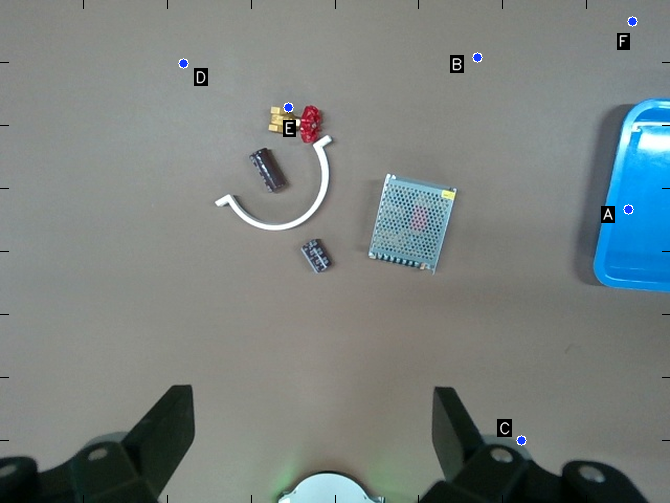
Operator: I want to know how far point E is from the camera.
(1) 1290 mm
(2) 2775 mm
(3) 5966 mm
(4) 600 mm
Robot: 4
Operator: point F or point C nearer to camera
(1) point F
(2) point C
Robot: 1
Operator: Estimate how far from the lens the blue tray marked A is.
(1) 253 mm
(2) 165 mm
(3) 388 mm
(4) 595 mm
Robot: 4
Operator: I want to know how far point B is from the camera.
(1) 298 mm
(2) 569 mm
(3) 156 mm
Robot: 2
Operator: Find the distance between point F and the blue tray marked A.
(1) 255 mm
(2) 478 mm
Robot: 1
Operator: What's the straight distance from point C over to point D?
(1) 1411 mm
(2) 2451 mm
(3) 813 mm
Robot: 3
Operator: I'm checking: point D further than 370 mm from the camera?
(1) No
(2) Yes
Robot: 2
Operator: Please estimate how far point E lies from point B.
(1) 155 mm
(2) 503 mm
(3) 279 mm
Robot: 3
